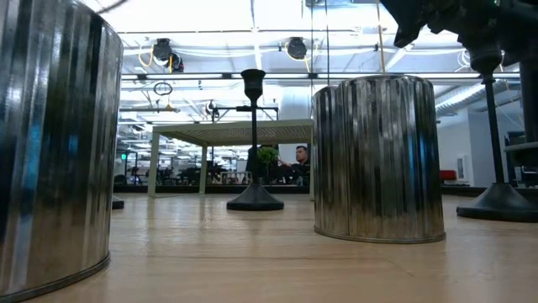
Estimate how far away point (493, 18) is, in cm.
33.7
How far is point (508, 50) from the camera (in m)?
0.368
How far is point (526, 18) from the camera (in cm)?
33.7
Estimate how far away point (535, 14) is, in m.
0.338
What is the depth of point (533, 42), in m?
0.346
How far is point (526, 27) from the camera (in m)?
0.340
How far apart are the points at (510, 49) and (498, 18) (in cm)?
5.5
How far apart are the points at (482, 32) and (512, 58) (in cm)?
5.6
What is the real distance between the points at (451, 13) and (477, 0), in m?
0.030
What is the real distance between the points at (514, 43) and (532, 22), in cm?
2.6
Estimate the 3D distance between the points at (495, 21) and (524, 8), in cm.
3.6
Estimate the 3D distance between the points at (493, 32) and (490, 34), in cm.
0.3
